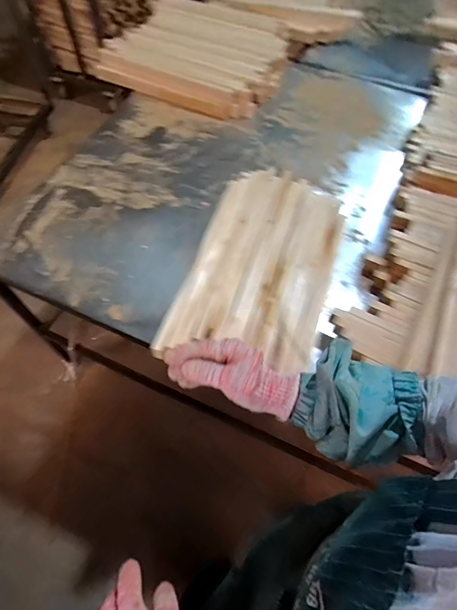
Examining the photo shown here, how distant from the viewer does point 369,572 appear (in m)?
0.25

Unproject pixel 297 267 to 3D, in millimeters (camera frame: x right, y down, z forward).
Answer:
(140, -77, 730)

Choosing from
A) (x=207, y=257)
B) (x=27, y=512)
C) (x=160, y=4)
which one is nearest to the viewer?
(x=207, y=257)

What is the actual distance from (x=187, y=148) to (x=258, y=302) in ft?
1.97

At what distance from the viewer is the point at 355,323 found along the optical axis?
692mm

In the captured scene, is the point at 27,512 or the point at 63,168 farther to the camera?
the point at 27,512

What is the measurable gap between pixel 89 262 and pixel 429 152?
34.22 inches

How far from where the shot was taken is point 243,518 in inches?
41.44

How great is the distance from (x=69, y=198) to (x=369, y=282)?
2.558 ft

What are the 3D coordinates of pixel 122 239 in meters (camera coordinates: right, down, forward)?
(-0.261, -0.161, 0.876)

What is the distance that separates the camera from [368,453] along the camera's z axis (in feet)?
1.24

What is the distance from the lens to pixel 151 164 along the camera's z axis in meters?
1.00

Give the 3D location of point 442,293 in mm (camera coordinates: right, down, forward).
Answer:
(399, -21, 668)

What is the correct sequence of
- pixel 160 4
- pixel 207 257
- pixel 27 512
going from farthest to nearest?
pixel 160 4, pixel 27 512, pixel 207 257

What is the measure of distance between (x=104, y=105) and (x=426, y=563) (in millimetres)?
2520

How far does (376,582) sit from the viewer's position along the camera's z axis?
9.16 inches

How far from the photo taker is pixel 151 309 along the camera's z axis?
781 millimetres

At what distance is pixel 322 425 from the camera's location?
0.39 meters

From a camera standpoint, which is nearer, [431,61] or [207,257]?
[207,257]

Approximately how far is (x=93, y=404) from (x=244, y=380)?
41.54 inches

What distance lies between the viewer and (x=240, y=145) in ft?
3.36

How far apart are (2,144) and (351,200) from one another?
6.618ft

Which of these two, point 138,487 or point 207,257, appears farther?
point 138,487
